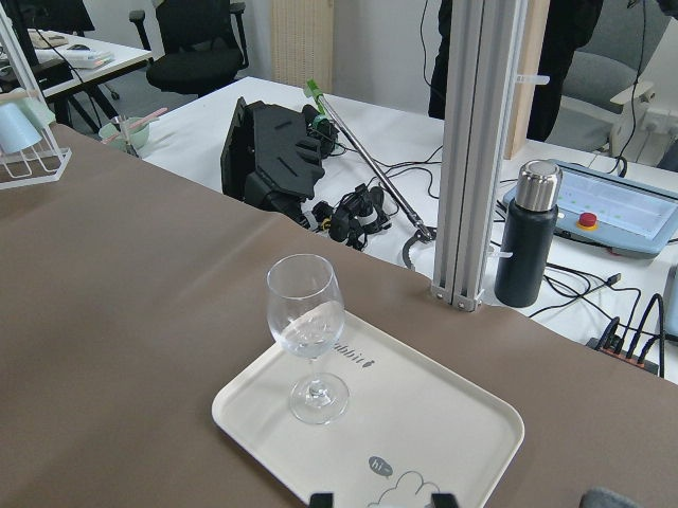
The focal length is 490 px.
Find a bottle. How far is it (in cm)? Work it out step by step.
Pixel: (533, 209)
Edges: (505, 228), (551, 238)
Span in the image = sqrt((551 - 505)^2 + (238 - 228)^2) = 47 px
True span: about 6.7 cm
Distance = focal length * true span / span in the image = 490 * 6.7 / 47 = 69.9 cm
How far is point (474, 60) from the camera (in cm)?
47.3
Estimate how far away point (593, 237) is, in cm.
88.8
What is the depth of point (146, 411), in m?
0.586
